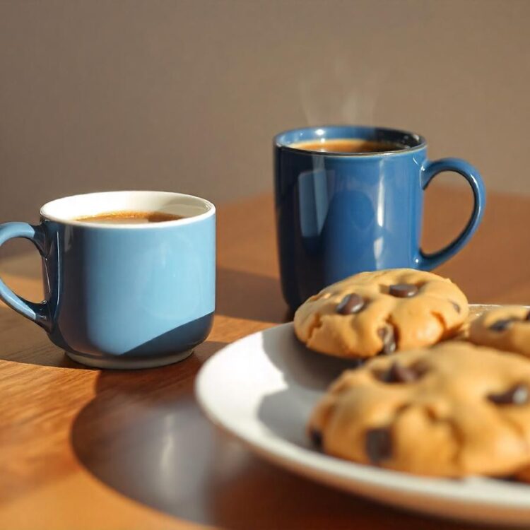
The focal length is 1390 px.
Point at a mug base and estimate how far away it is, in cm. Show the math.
Pixel: (129, 361)
Opposite edges: (73, 360), (191, 352)
Apparent size = sqrt((191 - 73)^2 + (360 - 352)^2) = 118 px
Actual size ≈ 5.7 cm
Depth = focal length * actual size / apparent size = 1390 * 5.7 / 118 = 67.1 cm
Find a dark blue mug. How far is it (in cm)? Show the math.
Pixel: (356, 206)
Opposite edges: (278, 227), (479, 174)
Apparent size = sqrt((479 - 278)^2 + (227 - 174)^2) = 208 px
Actual size ≈ 11.2 cm
Depth = focal length * actual size / apparent size = 1390 * 11.2 / 208 = 74.8 cm
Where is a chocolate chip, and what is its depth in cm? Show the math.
Pixel: (379, 445)
Opposite edges: (377, 463), (379, 428)
Apparent size = sqrt((379 - 377)^2 + (463 - 428)^2) = 35 px
Actual size ≈ 1.3 cm
Depth = focal length * actual size / apparent size = 1390 * 1.3 / 35 = 51.6 cm
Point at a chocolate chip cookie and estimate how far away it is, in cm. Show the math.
Pixel: (381, 314)
Opposite edges: (295, 325), (466, 301)
Apparent size = sqrt((466 - 295)^2 + (325 - 301)^2) = 173 px
Actual size ≈ 7.6 cm
Depth = focal length * actual size / apparent size = 1390 * 7.6 / 173 = 61.1 cm
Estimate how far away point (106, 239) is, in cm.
65.0
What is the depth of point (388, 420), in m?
0.51
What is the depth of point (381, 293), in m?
0.63
